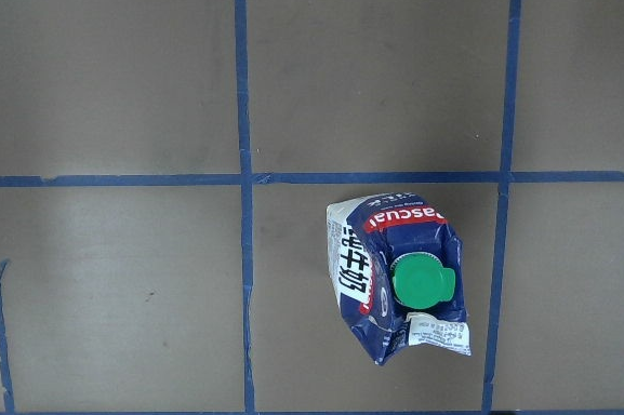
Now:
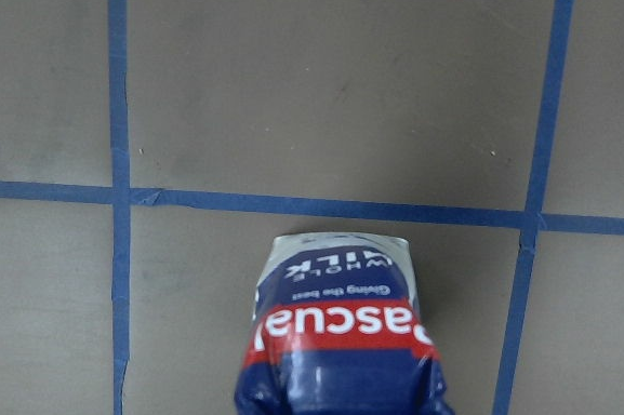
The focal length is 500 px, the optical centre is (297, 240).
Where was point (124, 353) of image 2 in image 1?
[250, 281]
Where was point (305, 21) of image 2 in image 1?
[357, 63]
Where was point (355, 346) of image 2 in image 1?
[413, 222]
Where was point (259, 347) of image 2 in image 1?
[374, 225]
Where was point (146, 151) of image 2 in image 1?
[261, 150]
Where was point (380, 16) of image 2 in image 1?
[402, 58]
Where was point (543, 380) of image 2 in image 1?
[521, 281]
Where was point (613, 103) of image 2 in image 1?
[549, 100]
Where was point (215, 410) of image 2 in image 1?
[309, 315]
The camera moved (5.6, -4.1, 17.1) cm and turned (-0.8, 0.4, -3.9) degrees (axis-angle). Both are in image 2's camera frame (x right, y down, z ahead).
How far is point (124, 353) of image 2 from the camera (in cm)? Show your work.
In image 1: (250, 281)
Lens distortion: small
With the camera's turn undone = (250, 281) rotated by (0.8, -0.4, 3.9) degrees = (244, 271)
Shift in x = 244 - 124 = 120 px
Pixels from centre = 244 - 297 = -53 px
Depth = (focal length × move right - pixels from centre × move ahead) / shift = (500 × 5.6 - (-53) × 17.1) / 120 = (2800 - (-906.3)) / 120 = 3706.3 / 120 = 30.9 cm
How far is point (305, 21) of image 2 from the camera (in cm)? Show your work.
In image 1: (357, 63)
Lens distortion: small
With the camera's turn undone = (357, 63) rotated by (0.8, -0.4, 3.9) degrees = (366, 60)
Shift in x = 366 - 305 = 61 px
Pixels from centre = 366 - 297 = 69 px
Depth = (focal length × move right - pixels from centre × move ahead) / shift = (500 × 5.6 - 69 × 17.1) / 61 = (2800 - 1179.9) / 61 = 1620.1 / 61 = 26.6 cm
